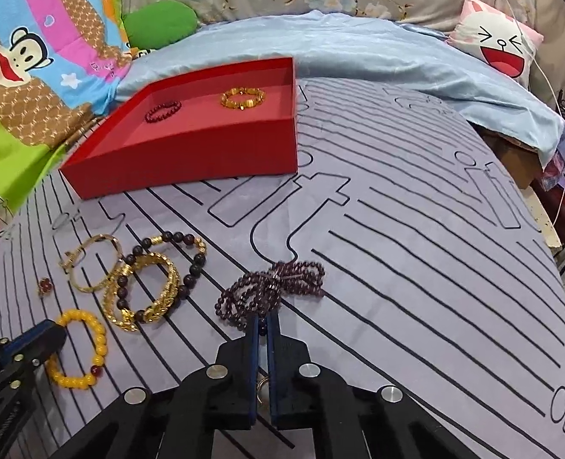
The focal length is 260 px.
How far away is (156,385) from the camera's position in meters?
0.12

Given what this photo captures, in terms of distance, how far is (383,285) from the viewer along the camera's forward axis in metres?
0.14

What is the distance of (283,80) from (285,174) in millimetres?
233

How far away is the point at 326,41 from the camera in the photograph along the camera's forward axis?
49.5 cm

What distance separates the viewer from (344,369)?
11.6 cm

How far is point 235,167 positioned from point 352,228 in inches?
4.06

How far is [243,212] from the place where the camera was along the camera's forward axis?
0.19 meters

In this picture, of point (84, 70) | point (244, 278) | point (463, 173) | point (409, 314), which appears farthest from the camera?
point (84, 70)

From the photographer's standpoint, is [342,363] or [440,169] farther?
[440,169]

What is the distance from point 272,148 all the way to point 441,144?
0.19 m

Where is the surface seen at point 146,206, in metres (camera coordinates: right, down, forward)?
(-0.118, -0.022, 0.208)

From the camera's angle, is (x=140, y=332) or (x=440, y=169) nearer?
(x=140, y=332)

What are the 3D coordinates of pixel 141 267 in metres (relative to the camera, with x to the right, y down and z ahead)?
(-0.100, 0.026, 0.167)

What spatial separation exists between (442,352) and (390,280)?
0.05m

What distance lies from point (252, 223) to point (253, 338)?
0.10 meters

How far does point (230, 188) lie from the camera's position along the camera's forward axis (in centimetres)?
21.0

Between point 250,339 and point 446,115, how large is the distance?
38.0cm

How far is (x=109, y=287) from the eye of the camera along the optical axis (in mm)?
151

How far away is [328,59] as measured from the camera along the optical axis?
422mm

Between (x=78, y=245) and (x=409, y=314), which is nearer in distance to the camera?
(x=409, y=314)

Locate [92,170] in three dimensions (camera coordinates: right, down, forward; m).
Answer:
(-0.180, -0.062, 0.201)

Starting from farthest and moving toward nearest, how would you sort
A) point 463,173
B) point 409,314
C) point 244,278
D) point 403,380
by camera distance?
point 463,173, point 244,278, point 409,314, point 403,380

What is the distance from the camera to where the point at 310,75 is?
0.45 meters
